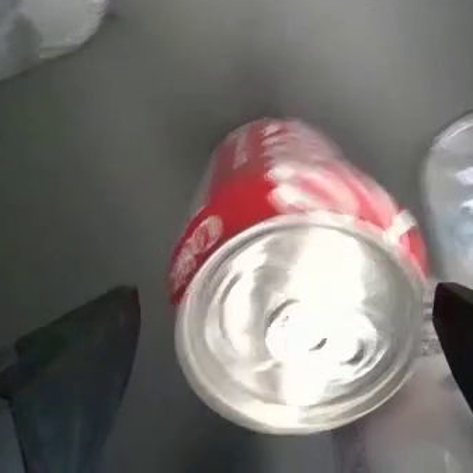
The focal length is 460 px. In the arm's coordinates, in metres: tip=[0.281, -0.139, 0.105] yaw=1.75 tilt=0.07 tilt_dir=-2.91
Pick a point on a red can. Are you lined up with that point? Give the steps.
Red can: at (287, 214)
Spot straight below the gripper: (286, 298)
Offset right in the picture ≈ -0.002 m
Offset up in the picture ≈ 0.025 m
Picture right, in the arm's axes = (cos(yaw), sin(yaw)) = (cos(1.75), sin(1.75)) = (-0.178, 0.984)
Picture up, in the arm's axes = (-sin(yaw), cos(yaw)) = (-0.984, -0.178)
Move = offset right × picture right + offset up × picture up = -0.002 × (-0.178, 0.984) + 0.025 × (-0.984, -0.178) = (-0.024, -0.006) m
Target = tip + move = (0.281, -0.139) + (-0.024, -0.006) = (0.257, -0.145) m
Length of the move = √((-0.024)² + (-0.006)²) = 0.025 m
Lined up (within 0.02 m)? 0.025 ≥ 0.02, so no
